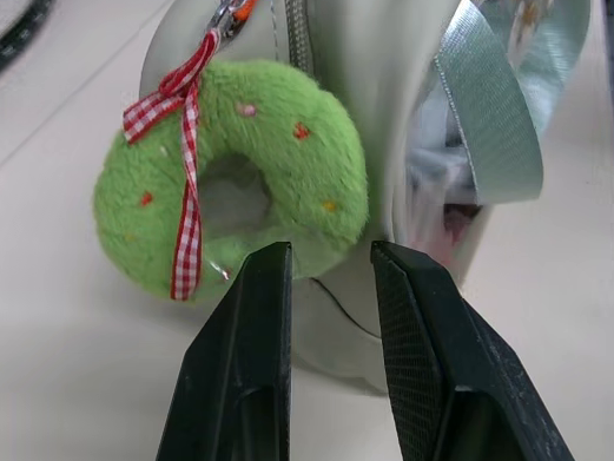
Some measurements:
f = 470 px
Tell me the distance from the viewpoint to the point at (480, 112). I need it in millimeters. Just the number.

126

Can you tell me whether the point at (408, 290) or the point at (470, 60) is closer to the camera?

point at (408, 290)

What is the distance between the camera and the keychain seen at (232, 176)? I need it in millimeters. Just the number.

106

What is the depth separation between the point at (270, 241) and the point at (592, 249), the farther of the two? I need it in millimeters. Just the number.

128

How far away does the point at (218, 93) sit from the point where this was shot? I need it in millimeters. Just the number.

100

Tell me if the point at (421, 86) is nearer to the camera than 42 mm.

No.

